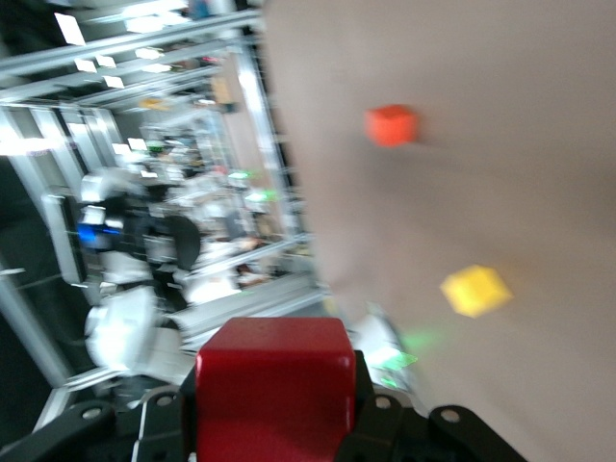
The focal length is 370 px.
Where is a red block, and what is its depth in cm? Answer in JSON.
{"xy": [276, 375], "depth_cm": 11.7}
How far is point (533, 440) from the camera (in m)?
0.575
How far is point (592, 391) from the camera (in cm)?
43.3
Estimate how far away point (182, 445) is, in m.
0.090
